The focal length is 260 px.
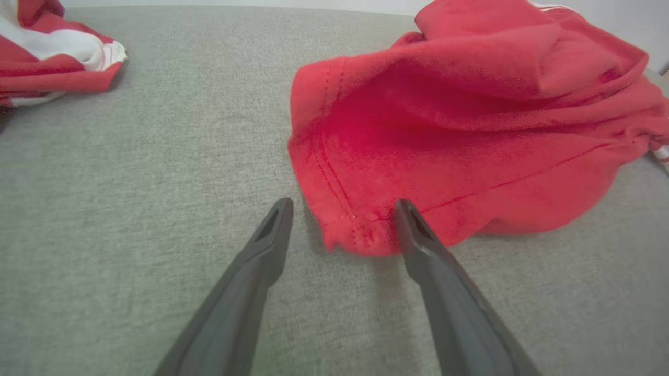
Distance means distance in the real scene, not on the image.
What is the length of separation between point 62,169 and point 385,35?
10.40 inches

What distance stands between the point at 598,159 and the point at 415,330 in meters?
0.142

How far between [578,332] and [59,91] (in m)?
0.288

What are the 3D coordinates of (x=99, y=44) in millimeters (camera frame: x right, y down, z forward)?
(-154, -100, 154)

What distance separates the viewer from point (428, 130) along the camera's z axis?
129mm

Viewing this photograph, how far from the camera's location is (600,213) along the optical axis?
14.6cm

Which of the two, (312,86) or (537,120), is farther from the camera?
(537,120)

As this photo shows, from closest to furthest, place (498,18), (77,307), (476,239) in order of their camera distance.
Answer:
(77,307), (476,239), (498,18)

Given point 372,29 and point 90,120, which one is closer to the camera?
point 90,120

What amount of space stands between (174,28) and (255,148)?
16.4cm

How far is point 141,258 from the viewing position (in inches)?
3.70

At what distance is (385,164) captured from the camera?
127 millimetres

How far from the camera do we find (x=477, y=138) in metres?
0.136

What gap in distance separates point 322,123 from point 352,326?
85mm

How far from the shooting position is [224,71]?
16.6 cm

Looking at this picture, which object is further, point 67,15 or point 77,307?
point 67,15

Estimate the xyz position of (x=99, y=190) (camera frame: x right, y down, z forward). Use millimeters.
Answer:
(-103, -3, 106)

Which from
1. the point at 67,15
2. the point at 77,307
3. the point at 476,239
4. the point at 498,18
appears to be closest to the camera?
the point at 77,307

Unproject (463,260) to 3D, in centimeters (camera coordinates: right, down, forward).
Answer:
(6.0, 2.9, 11.6)

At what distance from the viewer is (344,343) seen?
0.090 metres

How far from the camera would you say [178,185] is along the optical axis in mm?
112

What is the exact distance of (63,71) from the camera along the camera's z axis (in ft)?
0.425

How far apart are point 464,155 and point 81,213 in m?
0.180
